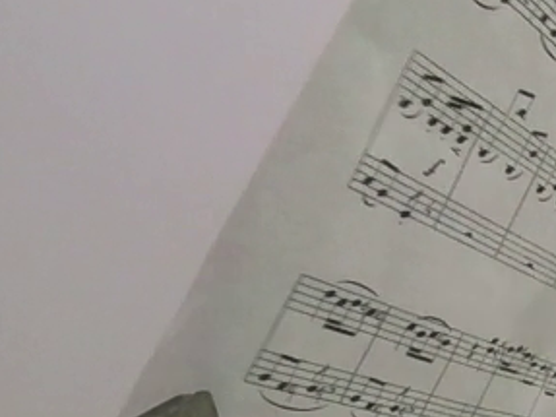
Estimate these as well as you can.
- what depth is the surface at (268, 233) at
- 15.2 cm
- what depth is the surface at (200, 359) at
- 15.4 cm
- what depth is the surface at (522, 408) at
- 20.5 cm
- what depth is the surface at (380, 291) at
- 16.8 cm
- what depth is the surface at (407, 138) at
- 15.9 cm
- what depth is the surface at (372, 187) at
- 15.9 cm
